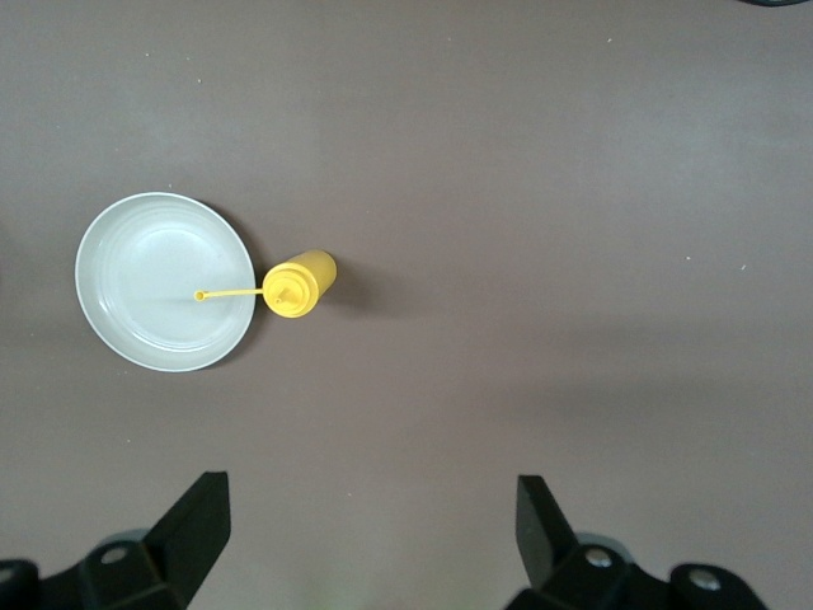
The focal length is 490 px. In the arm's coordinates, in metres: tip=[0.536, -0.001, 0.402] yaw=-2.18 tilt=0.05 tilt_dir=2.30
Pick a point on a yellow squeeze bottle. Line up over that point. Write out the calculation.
Yellow squeeze bottle: at (296, 285)
Spot straight below the gripper: (400, 300)
Gap right in the image ≈ -0.082 m
Gap up in the image ≈ 0.038 m
Image right, in the arm's axes = (cos(yaw), sin(yaw)) = (cos(-2.18), sin(-2.18)) = (-0.572, -0.820)
Image up, in the arm's axes = (-sin(yaw), cos(yaw)) = (0.820, -0.572)
Move = gap right × image right + gap up × image up = -0.082 × (-0.572, -0.820) + 0.038 × (0.820, -0.572) = (0.078, 0.046) m
Target = tip + move = (0.536, -0.001) + (0.078, 0.046) = (0.614, 0.045) m
Length of the move = √(0.078² + 0.046²) = 0.091 m
Lined up before the move (within 0.02 m)? 0.091 ≥ 0.02, so no
